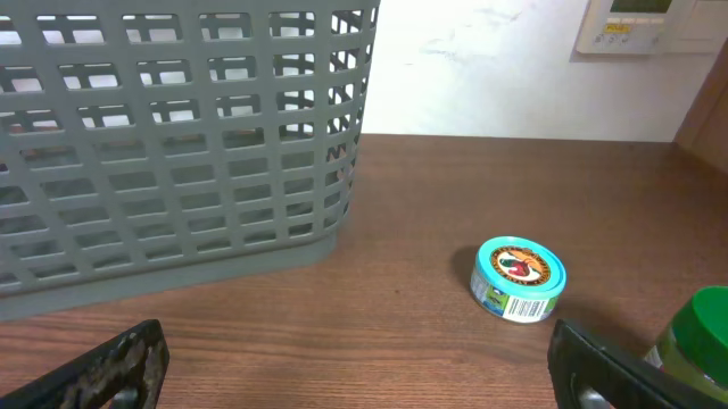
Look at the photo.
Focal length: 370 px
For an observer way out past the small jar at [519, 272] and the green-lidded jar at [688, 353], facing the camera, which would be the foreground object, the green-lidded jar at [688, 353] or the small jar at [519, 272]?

the small jar

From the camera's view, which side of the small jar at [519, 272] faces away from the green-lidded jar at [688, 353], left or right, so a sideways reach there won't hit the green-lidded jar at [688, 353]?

left

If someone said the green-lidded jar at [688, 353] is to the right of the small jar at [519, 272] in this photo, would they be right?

yes

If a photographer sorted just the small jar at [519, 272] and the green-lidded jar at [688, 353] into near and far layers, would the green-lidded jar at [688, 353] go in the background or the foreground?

the foreground

